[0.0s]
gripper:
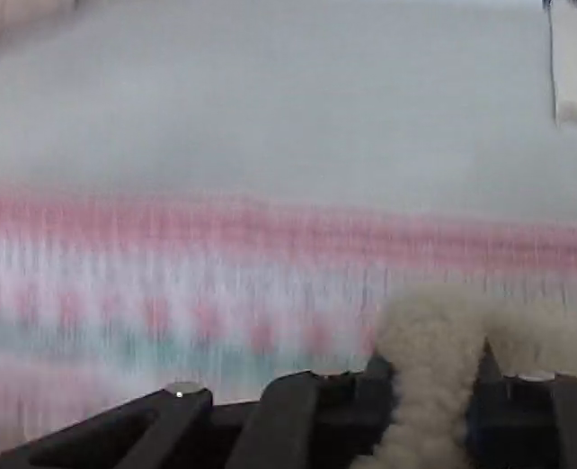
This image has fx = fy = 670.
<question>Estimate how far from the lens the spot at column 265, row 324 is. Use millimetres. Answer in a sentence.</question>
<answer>That's 322 millimetres.</answer>
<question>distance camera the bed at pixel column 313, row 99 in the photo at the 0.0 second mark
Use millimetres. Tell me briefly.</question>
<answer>Estimated at 621 millimetres.</answer>
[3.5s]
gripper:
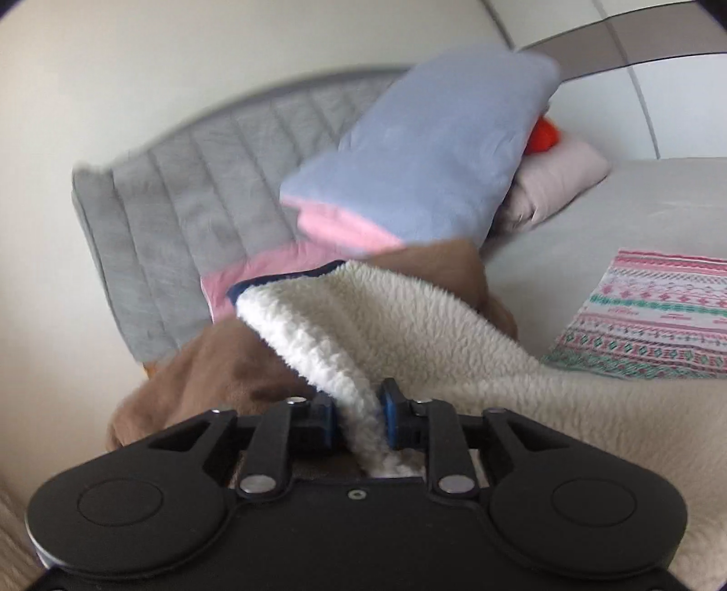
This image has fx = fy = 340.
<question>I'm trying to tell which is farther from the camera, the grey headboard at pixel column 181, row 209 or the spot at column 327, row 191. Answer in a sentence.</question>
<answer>The grey headboard at pixel column 181, row 209 is more distant.</answer>
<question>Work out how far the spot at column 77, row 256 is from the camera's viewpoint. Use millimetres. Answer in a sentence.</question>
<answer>That's 760 millimetres.</answer>
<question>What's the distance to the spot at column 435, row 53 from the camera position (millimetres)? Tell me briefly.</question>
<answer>1206 millimetres or so.</answer>
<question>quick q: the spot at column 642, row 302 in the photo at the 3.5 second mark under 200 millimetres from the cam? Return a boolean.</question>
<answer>False</answer>
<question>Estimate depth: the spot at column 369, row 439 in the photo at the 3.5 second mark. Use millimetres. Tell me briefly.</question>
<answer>About 111 millimetres from the camera.</answer>
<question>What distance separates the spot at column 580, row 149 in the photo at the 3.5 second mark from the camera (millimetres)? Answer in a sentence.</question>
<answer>That's 712 millimetres.</answer>
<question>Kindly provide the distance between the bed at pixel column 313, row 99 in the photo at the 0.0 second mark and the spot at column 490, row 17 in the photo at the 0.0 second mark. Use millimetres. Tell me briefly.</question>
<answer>481 millimetres or so.</answer>
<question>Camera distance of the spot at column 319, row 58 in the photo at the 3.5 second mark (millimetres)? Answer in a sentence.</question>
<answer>It's 967 millimetres away.</answer>
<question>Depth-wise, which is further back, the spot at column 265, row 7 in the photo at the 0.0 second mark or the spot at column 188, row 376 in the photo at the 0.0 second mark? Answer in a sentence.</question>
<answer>The more distant is the spot at column 265, row 7 in the photo at the 0.0 second mark.</answer>
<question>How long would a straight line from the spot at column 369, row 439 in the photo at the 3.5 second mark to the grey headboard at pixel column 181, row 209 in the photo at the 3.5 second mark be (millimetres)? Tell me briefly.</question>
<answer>Just about 864 millimetres.</answer>
